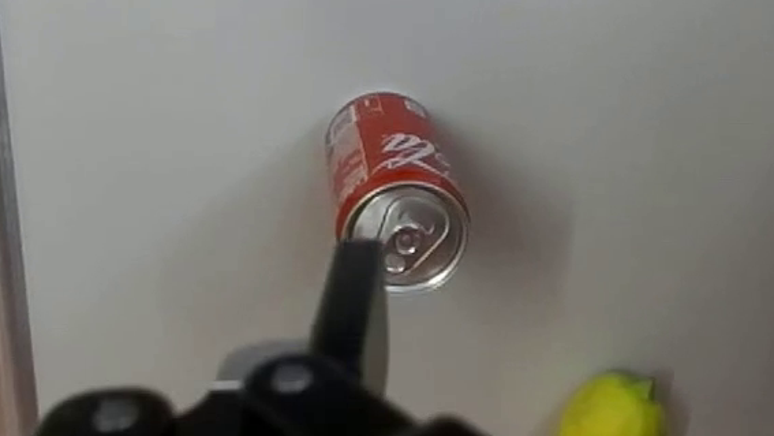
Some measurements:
[INFO] the red can at (391, 152) width (cm): 5
[INFO] the red can at (391, 152) z-depth (cm): 43
